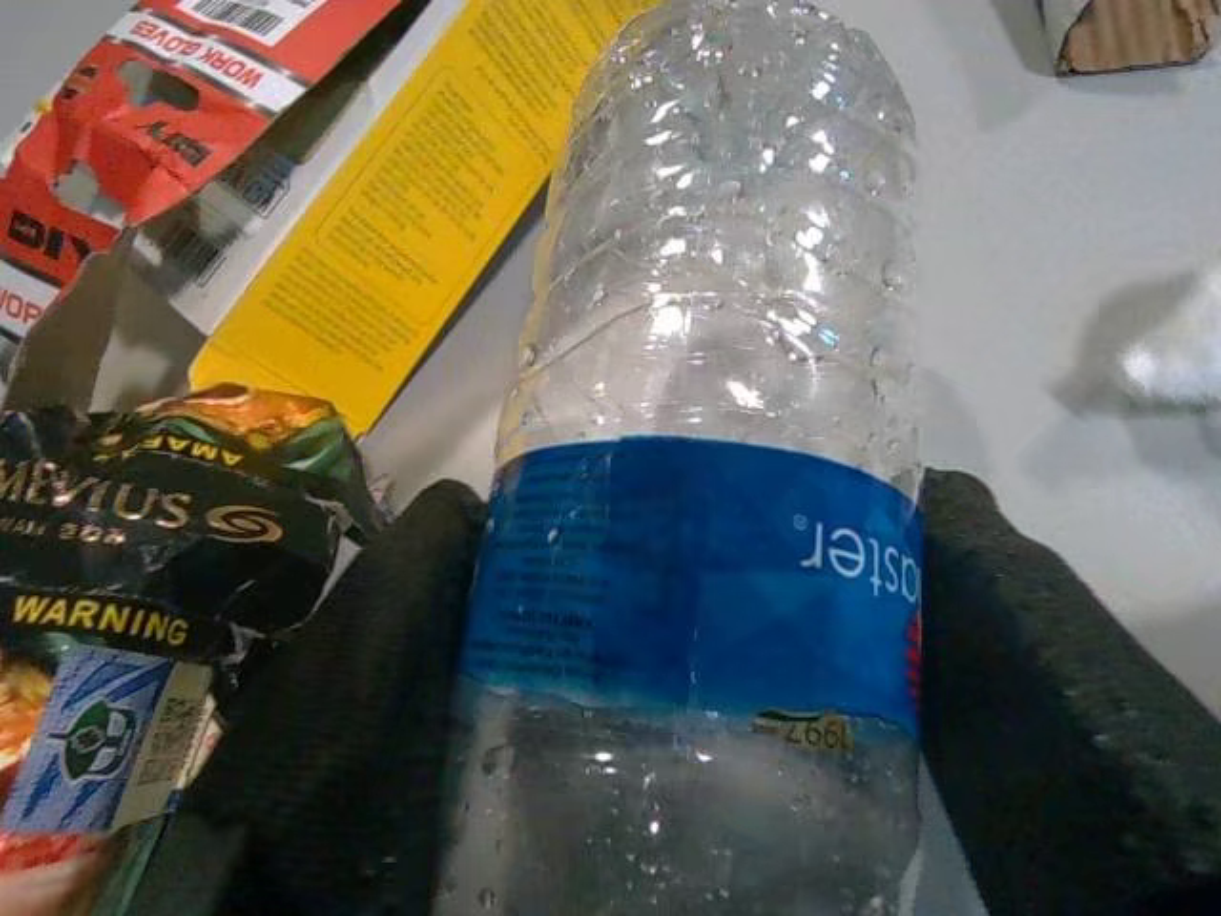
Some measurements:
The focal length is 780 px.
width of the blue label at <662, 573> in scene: 0.02 metres
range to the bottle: 0.06 metres
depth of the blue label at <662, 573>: 0.07 metres
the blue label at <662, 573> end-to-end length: 0.04 metres
